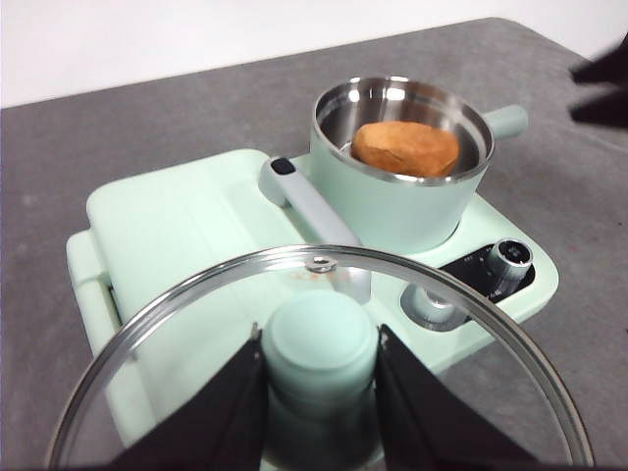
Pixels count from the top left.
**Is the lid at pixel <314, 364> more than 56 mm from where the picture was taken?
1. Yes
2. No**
1. Yes

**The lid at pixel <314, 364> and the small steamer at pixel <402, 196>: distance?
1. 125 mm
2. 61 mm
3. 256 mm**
3. 256 mm

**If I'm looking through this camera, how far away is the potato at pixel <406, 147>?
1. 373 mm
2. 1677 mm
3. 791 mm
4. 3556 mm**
1. 373 mm

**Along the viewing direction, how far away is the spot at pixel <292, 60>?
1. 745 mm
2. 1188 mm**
1. 745 mm

